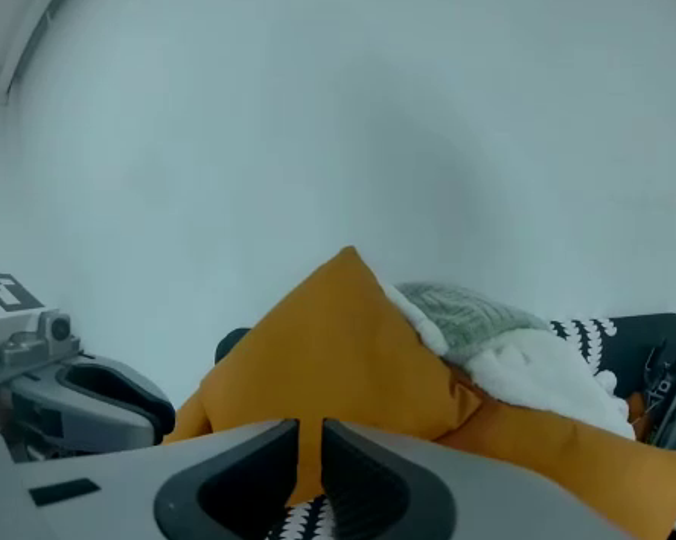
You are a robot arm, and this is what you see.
[request] What's the camera depth reading for the point at 163,308?
[reply] ~666mm
[request] Does the point at 440,127 appear deeper in the image than the point at 270,195?
[reply] no
[request] Could you estimate how far the point at 274,120 is from the camera?
[reply] ~466mm
[request] For this image, determine the depth of the point at 509,408.
[reply] ~235mm
